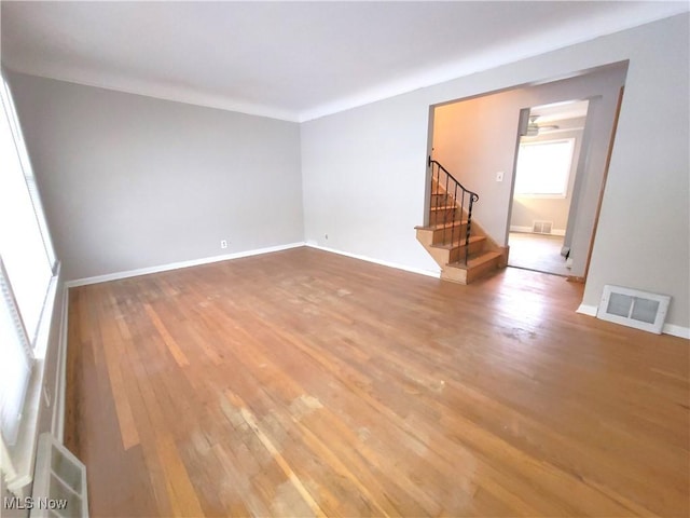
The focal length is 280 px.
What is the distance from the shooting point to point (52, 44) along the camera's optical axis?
2609 millimetres

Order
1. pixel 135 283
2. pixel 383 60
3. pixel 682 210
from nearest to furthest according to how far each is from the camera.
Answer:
pixel 682 210 → pixel 383 60 → pixel 135 283

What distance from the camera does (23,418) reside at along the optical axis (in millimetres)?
1036

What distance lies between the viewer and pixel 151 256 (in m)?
4.02

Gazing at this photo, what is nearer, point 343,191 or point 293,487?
point 293,487

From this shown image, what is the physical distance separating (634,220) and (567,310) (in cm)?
96

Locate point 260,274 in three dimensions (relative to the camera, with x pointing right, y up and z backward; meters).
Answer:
(-1.20, -0.22, -3.95)

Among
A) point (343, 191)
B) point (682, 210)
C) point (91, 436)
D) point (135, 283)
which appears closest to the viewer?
point (91, 436)

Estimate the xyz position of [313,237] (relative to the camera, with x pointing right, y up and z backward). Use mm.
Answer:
(-650, 430, -5691)

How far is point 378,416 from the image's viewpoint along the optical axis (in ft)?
4.99

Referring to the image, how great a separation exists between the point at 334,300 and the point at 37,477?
2.32 meters

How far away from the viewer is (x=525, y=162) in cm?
722

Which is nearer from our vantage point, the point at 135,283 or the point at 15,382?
the point at 15,382

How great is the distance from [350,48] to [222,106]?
98.4 inches

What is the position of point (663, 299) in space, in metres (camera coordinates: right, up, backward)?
(2.57, -0.33, -2.25)

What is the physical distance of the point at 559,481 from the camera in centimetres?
118

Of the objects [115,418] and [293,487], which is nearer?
[293,487]

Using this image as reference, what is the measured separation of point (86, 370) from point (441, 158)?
509 centimetres

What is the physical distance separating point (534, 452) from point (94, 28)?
4269 mm

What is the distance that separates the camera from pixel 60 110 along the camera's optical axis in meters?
3.17

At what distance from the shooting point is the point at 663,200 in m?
2.19

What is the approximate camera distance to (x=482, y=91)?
301cm

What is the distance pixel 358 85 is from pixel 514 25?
1943 mm
